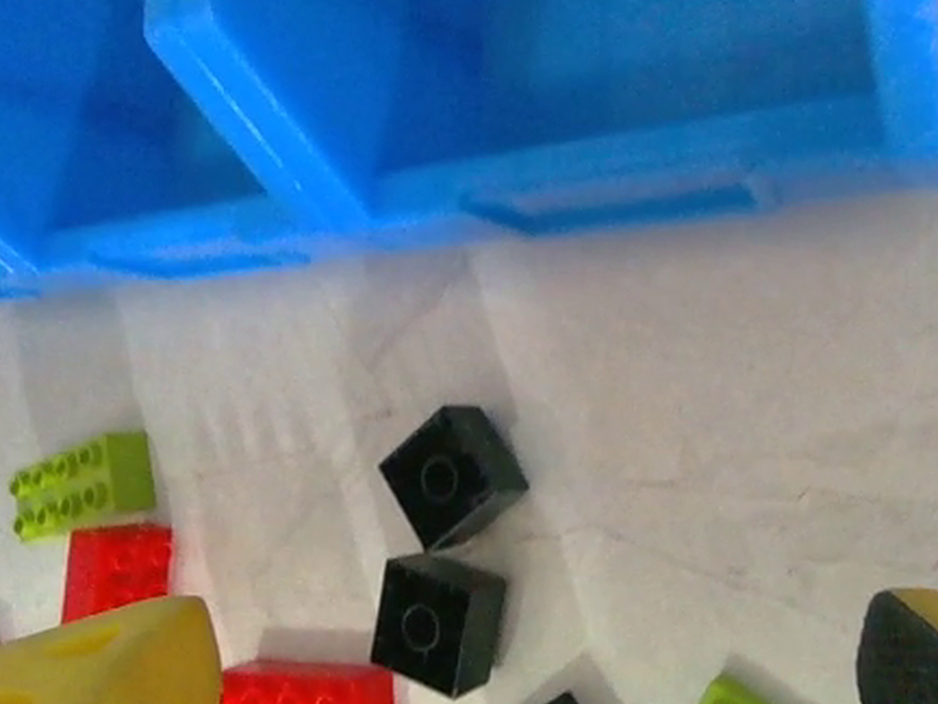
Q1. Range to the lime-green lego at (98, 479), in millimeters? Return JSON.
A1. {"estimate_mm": 333}

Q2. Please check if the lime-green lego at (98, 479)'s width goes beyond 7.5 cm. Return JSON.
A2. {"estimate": false}

